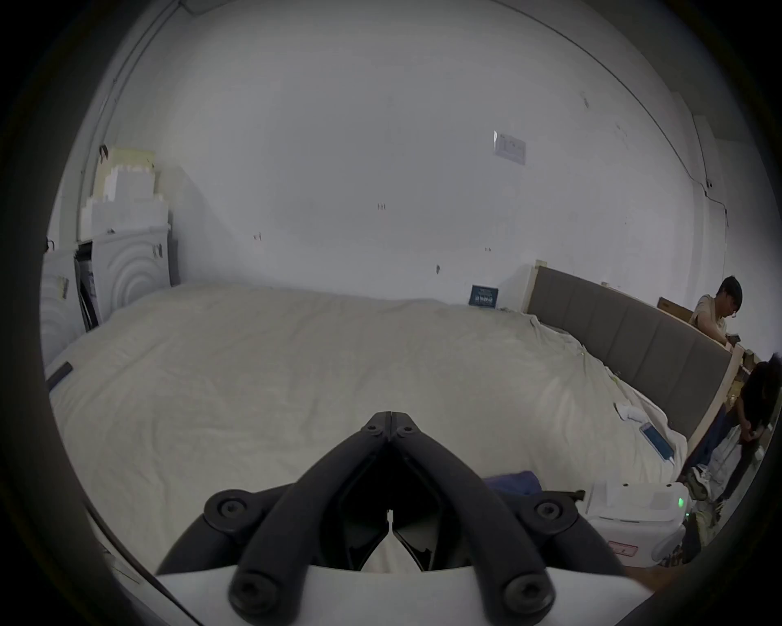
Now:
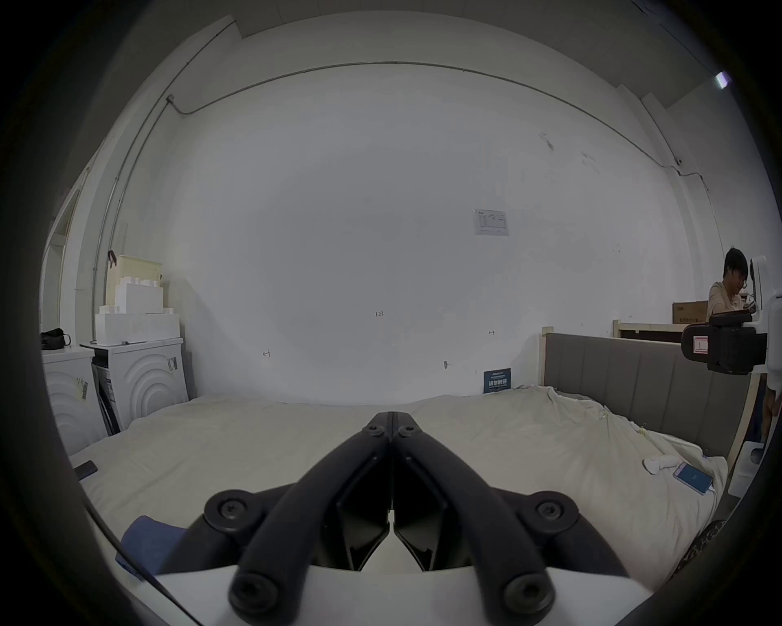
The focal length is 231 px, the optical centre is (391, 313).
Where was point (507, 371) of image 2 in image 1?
[495, 291]
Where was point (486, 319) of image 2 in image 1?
[485, 235]
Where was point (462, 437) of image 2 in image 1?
[448, 334]
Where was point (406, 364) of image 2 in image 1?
[399, 261]
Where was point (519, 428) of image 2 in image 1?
[503, 339]
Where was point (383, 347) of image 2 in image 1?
[379, 240]
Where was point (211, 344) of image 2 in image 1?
[200, 228]
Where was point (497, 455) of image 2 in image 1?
[481, 356]
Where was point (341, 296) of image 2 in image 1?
[344, 182]
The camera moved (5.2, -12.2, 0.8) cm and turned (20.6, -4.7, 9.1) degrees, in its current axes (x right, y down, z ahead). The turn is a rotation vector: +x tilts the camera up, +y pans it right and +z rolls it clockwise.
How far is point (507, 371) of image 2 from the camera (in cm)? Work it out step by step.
Same point in image 1: (495, 291)
Lens distortion: too large to triangulate
Depth ≈ 120.8 cm
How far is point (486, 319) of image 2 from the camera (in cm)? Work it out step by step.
Same point in image 1: (485, 235)
Lens distortion: too large to triangulate
Depth ≈ 121.1 cm
